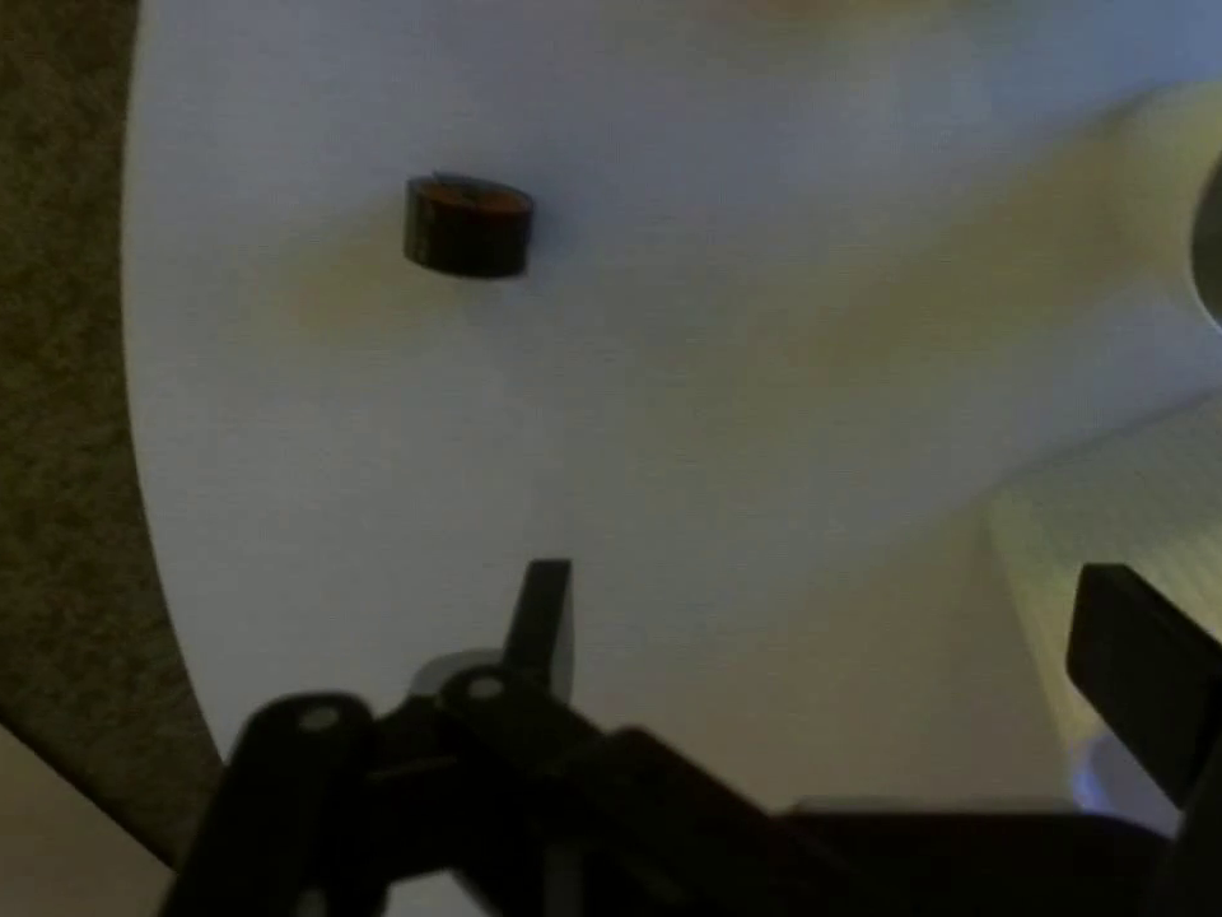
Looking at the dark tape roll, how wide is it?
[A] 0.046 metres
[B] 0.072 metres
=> A
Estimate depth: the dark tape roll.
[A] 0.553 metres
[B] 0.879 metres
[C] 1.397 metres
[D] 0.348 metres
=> D
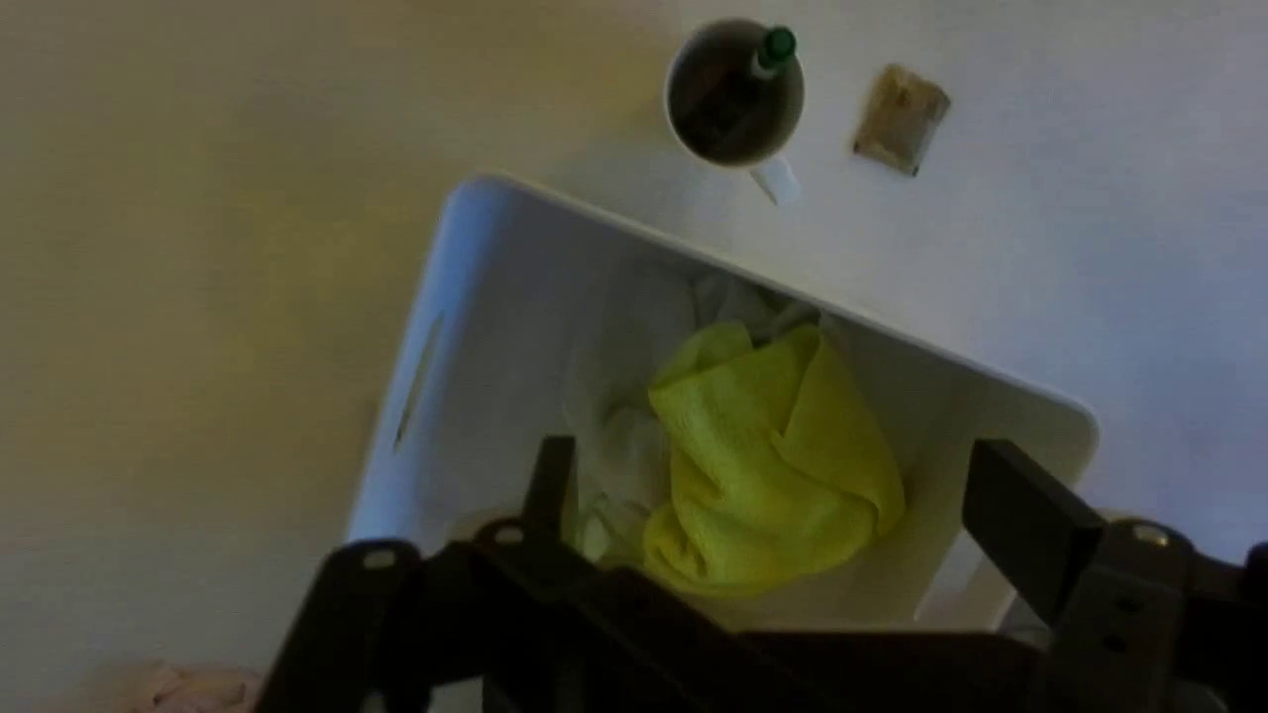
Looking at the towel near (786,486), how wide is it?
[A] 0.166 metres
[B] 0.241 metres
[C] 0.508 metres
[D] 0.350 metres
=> A
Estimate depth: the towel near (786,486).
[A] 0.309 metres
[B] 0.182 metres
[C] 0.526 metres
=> C
